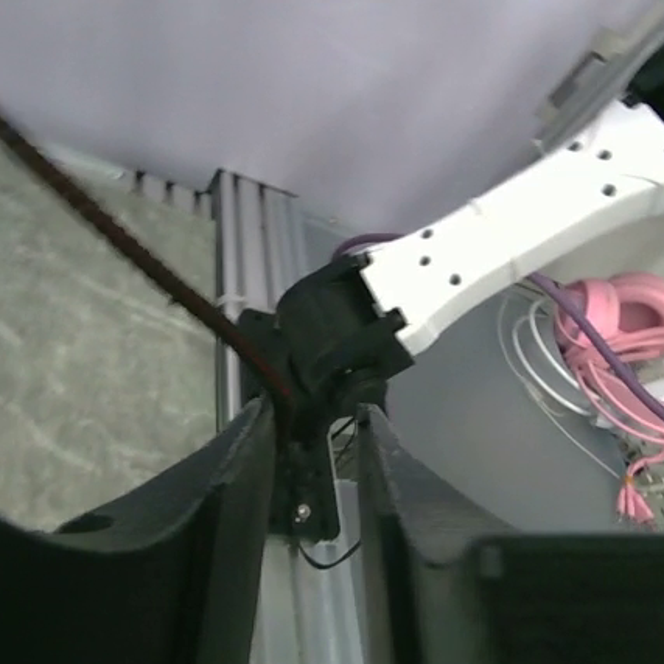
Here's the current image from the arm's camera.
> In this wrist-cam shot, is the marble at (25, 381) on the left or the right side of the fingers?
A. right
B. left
B
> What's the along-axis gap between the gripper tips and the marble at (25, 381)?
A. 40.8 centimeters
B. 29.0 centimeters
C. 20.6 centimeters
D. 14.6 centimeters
D
